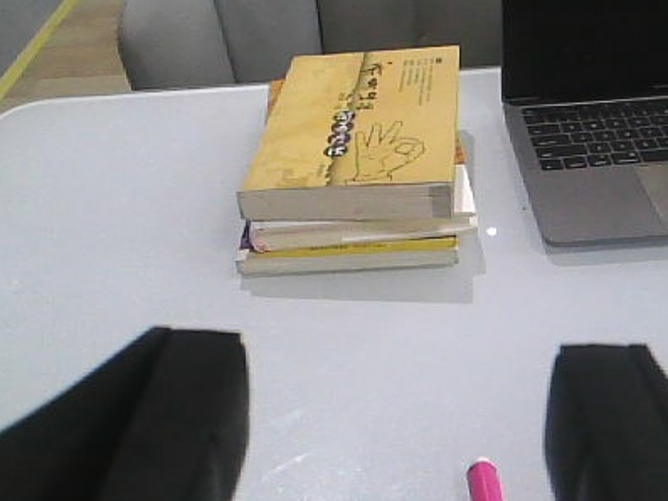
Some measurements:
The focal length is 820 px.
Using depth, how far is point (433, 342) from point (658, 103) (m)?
about 0.345 m

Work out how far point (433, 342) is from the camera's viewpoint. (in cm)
about 51.5 cm

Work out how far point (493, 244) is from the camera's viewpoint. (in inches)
about 23.0 in

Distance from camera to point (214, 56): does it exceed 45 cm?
yes

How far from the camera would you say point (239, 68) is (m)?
about 1.060 m

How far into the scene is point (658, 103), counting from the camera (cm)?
about 70.1 cm

